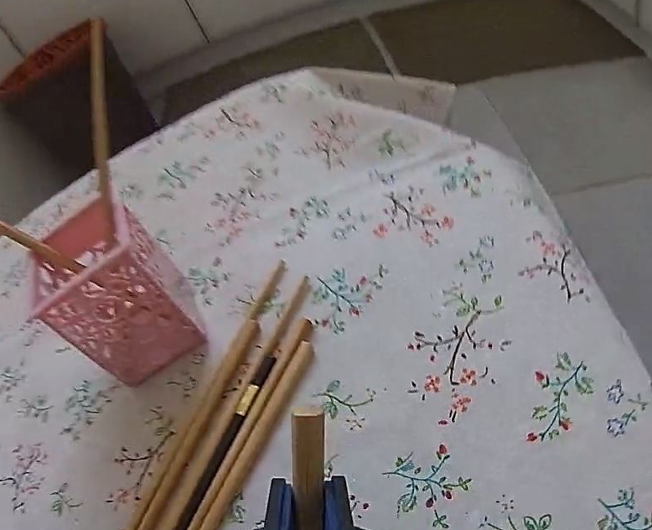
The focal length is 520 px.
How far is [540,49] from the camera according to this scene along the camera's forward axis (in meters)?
0.907

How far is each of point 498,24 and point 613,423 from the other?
100.7 cm

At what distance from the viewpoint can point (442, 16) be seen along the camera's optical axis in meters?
1.071

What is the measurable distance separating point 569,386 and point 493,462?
6.0 cm

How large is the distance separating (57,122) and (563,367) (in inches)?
38.21

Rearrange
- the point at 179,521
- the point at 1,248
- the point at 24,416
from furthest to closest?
the point at 1,248 > the point at 24,416 > the point at 179,521

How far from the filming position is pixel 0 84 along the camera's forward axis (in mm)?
898

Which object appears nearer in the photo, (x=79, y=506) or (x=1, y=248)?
(x=79, y=506)

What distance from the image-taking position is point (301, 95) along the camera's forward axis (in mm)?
466

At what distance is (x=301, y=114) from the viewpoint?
456 millimetres

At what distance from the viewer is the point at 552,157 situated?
0.719m

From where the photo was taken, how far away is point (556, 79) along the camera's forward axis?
838 millimetres

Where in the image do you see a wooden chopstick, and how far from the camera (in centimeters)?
(308,452), 10.9 centimeters

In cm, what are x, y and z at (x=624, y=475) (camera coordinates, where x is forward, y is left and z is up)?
(21.1, -15.1, -9.7)

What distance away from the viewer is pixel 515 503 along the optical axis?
221mm

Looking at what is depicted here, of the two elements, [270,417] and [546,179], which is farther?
[546,179]

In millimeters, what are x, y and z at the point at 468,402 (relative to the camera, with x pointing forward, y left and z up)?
(262, -76, -71)

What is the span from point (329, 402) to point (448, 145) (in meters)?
0.223
